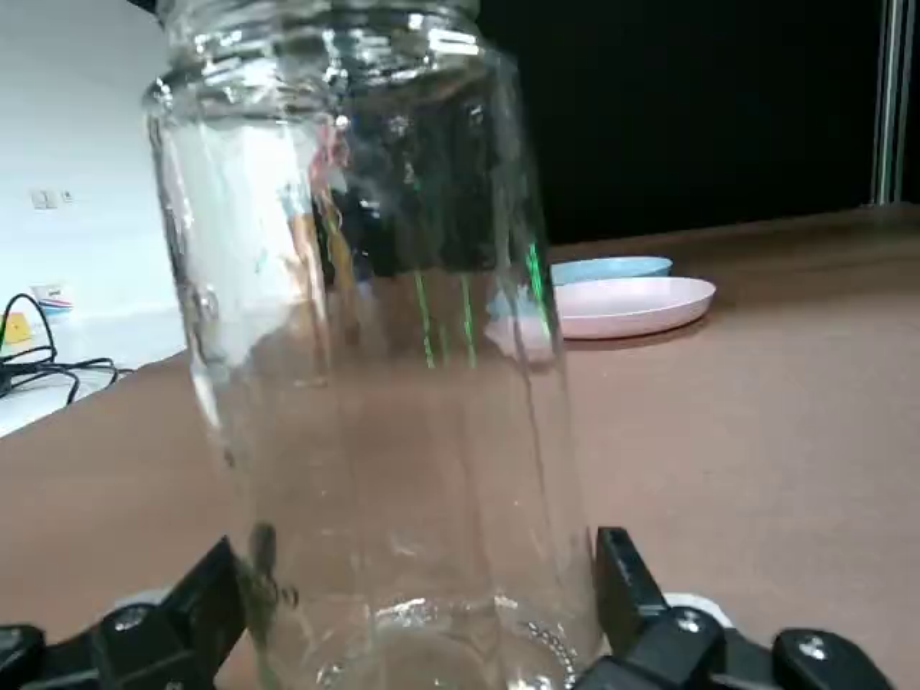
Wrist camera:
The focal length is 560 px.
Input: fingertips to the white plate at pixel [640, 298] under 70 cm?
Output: Yes
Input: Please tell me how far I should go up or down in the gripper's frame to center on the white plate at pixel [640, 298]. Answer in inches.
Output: You'd move 2.1 in up.
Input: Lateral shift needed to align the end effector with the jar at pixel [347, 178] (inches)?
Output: Around 0.4 in left.
